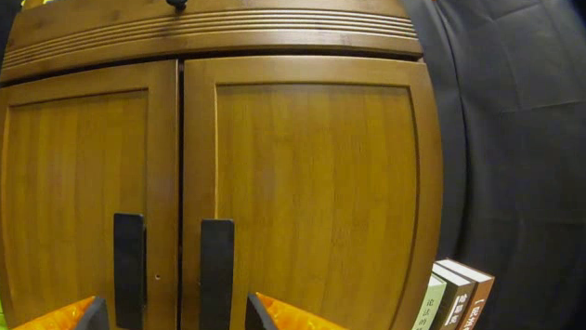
Please report the distance between the lens and point (8, 51). A rough figure will do. Answer: 10 inches
Please report the distance between the lens and point (344, 189). A rough figure will do. Answer: 12 inches
Please report the distance between the lens and point (84, 196). A rough figure will do. Answer: 10 inches
